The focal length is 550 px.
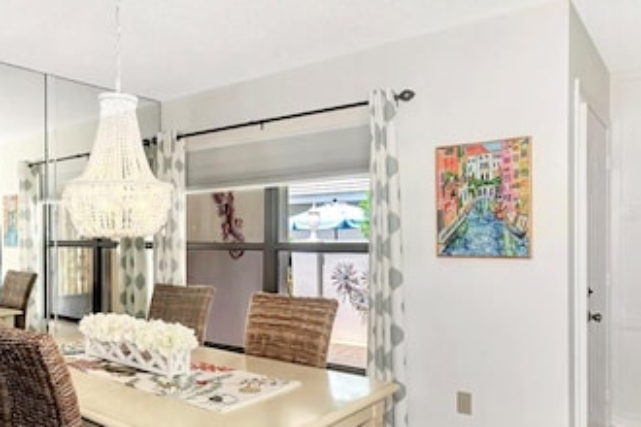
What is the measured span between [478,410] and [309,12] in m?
2.19

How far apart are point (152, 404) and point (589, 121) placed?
2.69 metres

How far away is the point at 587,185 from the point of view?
3.17m

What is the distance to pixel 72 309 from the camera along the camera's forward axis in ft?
12.4

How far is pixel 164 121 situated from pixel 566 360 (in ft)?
10.4

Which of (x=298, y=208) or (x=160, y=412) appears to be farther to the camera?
(x=298, y=208)

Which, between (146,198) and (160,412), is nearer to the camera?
(160,412)

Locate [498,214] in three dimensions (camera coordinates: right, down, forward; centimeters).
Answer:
(85, 1, 298)

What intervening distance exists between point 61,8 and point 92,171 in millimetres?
855

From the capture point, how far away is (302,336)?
101 inches

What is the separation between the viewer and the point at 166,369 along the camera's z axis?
2060mm

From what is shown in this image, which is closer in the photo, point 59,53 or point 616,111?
point 59,53

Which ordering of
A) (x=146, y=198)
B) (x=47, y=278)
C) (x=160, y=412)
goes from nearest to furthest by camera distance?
(x=160, y=412)
(x=146, y=198)
(x=47, y=278)

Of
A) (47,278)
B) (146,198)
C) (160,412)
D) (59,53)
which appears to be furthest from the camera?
(47,278)

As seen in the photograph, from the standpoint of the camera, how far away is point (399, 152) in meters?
3.26

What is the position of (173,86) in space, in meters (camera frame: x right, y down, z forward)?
(-1.08, -0.93, 3.91)

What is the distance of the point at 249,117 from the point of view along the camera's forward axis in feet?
12.5

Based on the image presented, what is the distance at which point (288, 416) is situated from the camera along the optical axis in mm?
1783

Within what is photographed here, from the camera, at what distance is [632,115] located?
13.3ft

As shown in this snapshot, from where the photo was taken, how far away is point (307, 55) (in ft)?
11.2

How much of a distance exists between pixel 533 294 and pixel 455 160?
769mm

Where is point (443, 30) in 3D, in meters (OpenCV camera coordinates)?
(0.61, -0.97, 3.12)

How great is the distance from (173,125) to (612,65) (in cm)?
298
